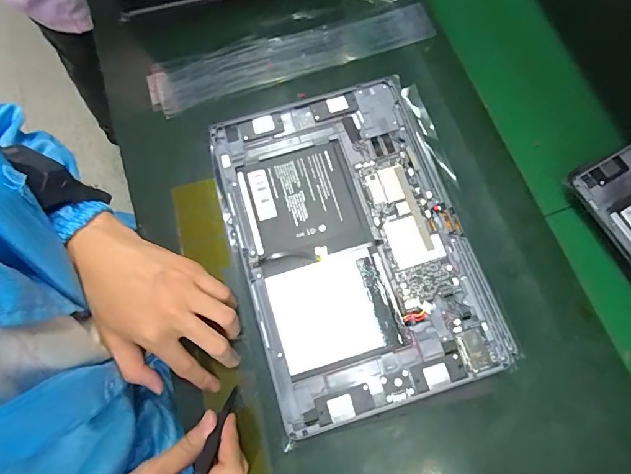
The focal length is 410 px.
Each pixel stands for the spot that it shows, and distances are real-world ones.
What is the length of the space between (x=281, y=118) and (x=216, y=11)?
0.241 m

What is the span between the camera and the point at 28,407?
0.799ft

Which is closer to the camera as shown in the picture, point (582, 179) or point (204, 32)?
point (582, 179)

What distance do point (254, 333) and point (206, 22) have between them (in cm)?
38.4

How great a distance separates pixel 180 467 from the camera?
0.313 metres

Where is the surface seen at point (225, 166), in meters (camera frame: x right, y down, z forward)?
(-0.076, -0.060, 0.351)

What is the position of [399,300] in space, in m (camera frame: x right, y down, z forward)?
(0.064, 0.048, 0.312)

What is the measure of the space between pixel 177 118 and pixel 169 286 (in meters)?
0.220

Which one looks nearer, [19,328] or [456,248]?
[19,328]

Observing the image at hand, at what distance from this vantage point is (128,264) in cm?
34.1

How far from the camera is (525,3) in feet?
1.685

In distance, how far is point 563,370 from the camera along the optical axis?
1.221ft

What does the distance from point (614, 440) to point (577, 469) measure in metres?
0.043

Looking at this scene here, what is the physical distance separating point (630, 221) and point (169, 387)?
0.480 meters

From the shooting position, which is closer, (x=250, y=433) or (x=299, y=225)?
(x=299, y=225)

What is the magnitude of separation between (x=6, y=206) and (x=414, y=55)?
41.4 cm

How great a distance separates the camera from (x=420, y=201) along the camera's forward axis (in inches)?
13.10

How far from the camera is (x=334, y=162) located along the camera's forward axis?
34.6cm

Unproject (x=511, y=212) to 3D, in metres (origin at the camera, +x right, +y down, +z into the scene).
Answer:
(0.196, -0.025, 0.409)

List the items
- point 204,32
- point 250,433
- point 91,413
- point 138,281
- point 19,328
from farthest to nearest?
1. point 204,32
2. point 250,433
3. point 138,281
4. point 91,413
5. point 19,328

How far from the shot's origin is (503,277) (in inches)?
15.66

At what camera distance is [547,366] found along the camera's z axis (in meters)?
0.375

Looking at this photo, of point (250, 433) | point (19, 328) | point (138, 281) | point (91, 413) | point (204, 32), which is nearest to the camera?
point (19, 328)
